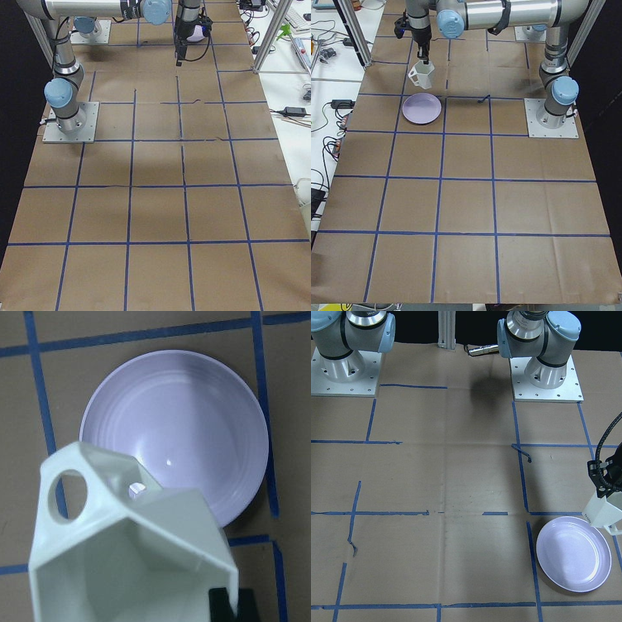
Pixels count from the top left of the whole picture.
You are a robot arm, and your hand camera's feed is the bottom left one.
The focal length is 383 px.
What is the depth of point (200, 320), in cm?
40.5
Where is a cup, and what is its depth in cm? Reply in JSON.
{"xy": [128, 576], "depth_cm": 22.0}
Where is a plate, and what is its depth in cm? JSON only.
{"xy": [186, 426], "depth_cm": 41.9}
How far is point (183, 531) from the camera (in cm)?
15.6
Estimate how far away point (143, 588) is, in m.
0.22
